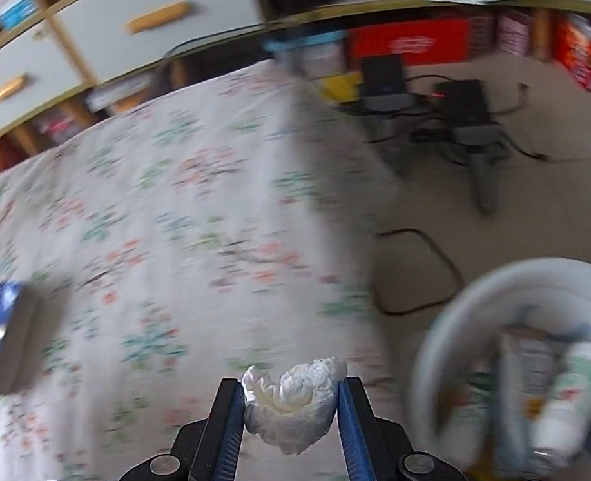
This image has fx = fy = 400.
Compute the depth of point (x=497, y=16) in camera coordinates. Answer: 30.8 in.
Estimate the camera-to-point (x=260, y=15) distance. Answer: 26.1 in.
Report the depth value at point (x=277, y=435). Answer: 4.1 in.
